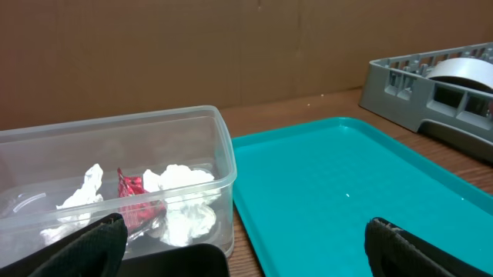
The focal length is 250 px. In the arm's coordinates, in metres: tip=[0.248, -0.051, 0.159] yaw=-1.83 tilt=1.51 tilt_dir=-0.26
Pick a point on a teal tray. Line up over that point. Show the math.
Teal tray: at (347, 185)
Where the gripper would land: below the picture
Offset right in the picture ~ 0.139 m
Offset up in the picture ~ 0.214 m
Picture right, in the arm's axes = (cos(yaw), sin(yaw)) = (cos(-1.83), sin(-1.83)) = (-0.256, -0.967)
Picture up, in the arm's axes = (-sin(yaw), cos(yaw)) = (0.967, -0.256)
Move = offset right * picture right + offset up * picture up = 0.139 * (-0.256, -0.967) + 0.214 * (0.967, -0.256) = (0.171, -0.189) m
Goal = tip + move = (0.248, -0.051) + (0.171, -0.189) = (0.419, -0.240) m
Distance to move = sqrt(0.171**2 + (-0.189)**2) = 0.255 m
Already lined up (within 0.02 m)? 0.255 >= 0.02, so no
